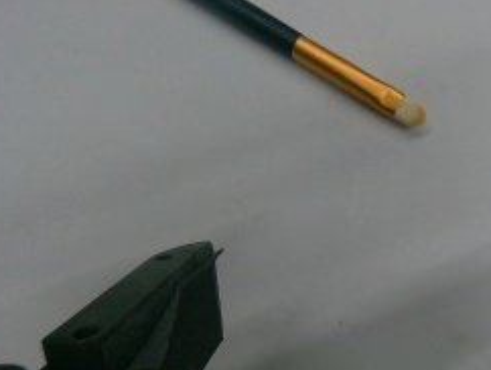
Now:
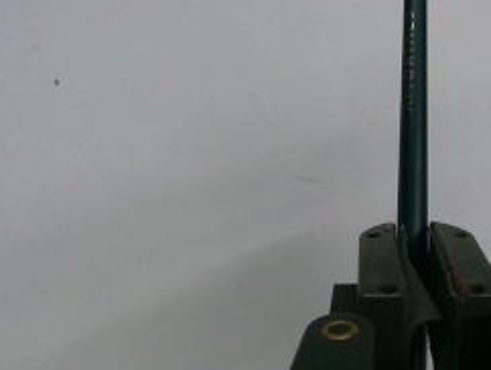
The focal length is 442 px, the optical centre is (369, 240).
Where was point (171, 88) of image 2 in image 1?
out of view
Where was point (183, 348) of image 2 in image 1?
[76, 83]
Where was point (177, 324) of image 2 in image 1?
[70, 58]
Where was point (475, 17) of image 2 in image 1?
out of view
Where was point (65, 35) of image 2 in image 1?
out of view
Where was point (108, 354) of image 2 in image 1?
out of view
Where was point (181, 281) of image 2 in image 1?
[76, 14]
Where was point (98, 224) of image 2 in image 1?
out of view
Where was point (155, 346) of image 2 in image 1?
[43, 79]
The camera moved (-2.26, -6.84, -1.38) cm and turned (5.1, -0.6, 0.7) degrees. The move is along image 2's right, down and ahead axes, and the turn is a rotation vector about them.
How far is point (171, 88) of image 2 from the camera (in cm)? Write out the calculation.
Match in image 1: out of view, so can't triangulate
Depth by eye ~ 17.2 cm
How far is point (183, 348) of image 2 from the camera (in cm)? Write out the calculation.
Match in image 1: (76, 83)
Lens distortion: small
Without the rotation = (76, 83) rotated by (-5.1, 0.6, -0.7) degrees = (89, 130)
Shift in y = 130 - 348 = -218 px
Pixels from centre = 130 - 240 = -110 px
Depth = (focal length * move down - pixels from centre * move ahead) / shift = (442 * (-6.84) - (-110) * (-1.38)) / (-218) = (-3023.28 - 151.8) / (-218) = -3175.08 / (-218) = 14.6 cm
